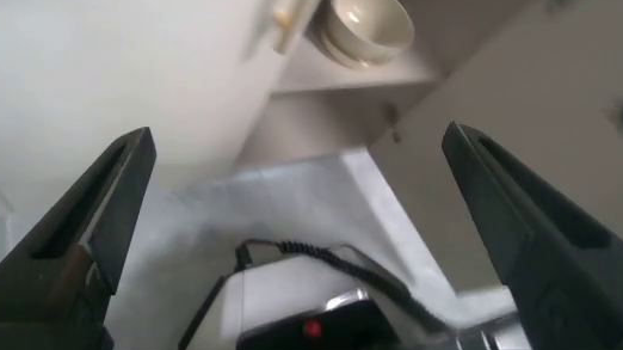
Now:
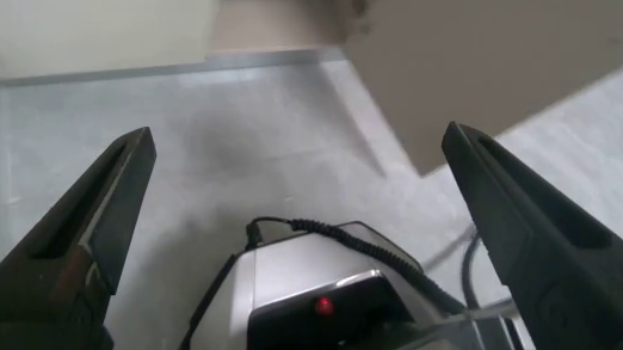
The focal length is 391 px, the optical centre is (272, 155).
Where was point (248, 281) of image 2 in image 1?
[237, 302]
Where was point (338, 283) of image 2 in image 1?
[327, 306]
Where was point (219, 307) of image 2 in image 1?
[207, 330]
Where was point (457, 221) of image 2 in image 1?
hidden
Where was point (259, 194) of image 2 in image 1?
[249, 216]
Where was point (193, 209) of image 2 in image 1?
[183, 231]
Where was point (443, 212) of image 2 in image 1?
hidden
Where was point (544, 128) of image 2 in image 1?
hidden
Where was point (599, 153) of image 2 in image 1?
hidden
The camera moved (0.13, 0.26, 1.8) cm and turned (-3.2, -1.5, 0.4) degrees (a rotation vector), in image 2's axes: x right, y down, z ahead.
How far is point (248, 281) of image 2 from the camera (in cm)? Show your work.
Same point in image 1: (237, 302)
Lens distortion: small
With the camera's turn undone = (237, 302) rotated by (3.2, 1.5, -0.4) degrees = (249, 278)
Disparity in y = 278 - 281 = -3 px, too small to triangulate
Depth ≈ 60.2 cm
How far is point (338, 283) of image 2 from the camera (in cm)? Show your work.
Same point in image 1: (327, 306)
Lens distortion: small
With the camera's turn undone = (327, 306) rotated by (3.2, 1.5, -0.4) degrees = (337, 282)
Disparity in x = 337 - 338 = -1 px, too small to triangulate
Depth ≈ 64.5 cm
